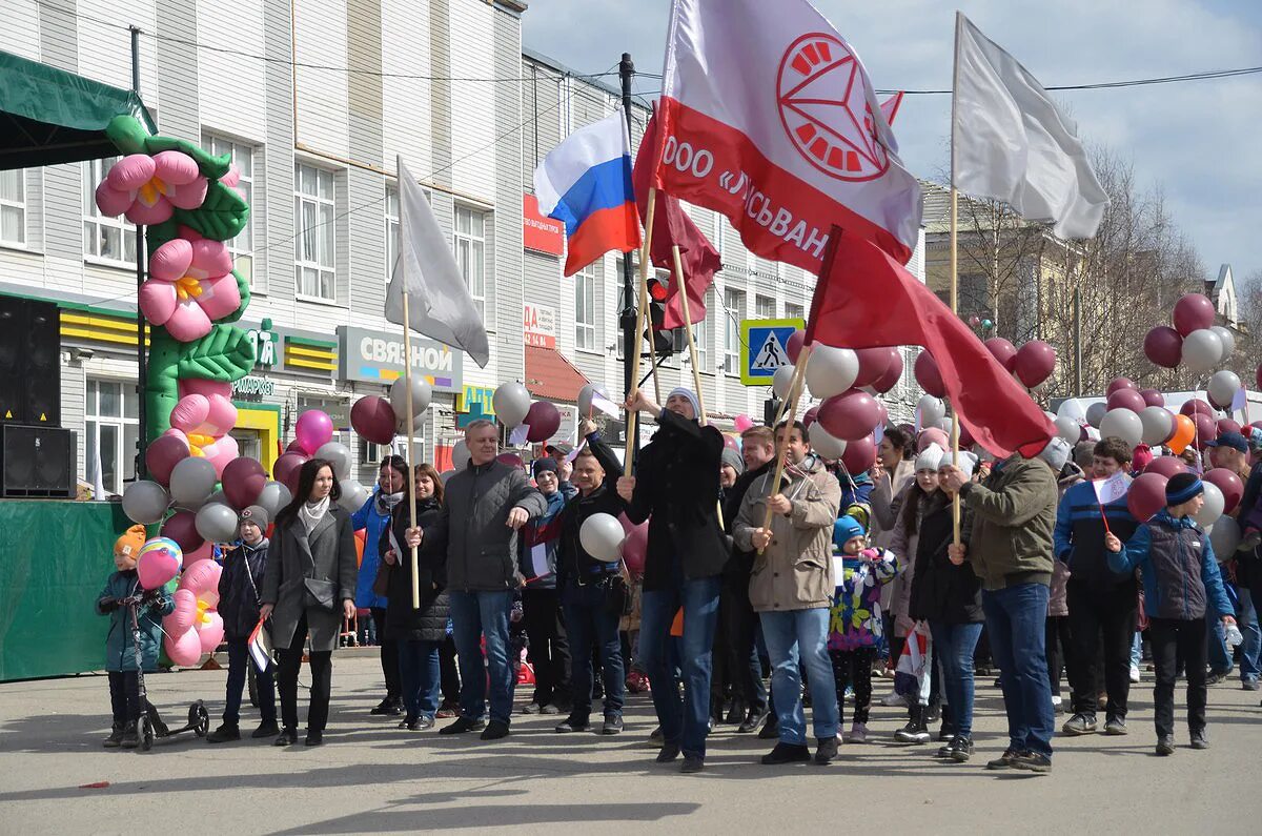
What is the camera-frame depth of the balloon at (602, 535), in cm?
954.7
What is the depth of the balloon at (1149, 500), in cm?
1002.3
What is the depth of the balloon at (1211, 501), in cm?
1131.2
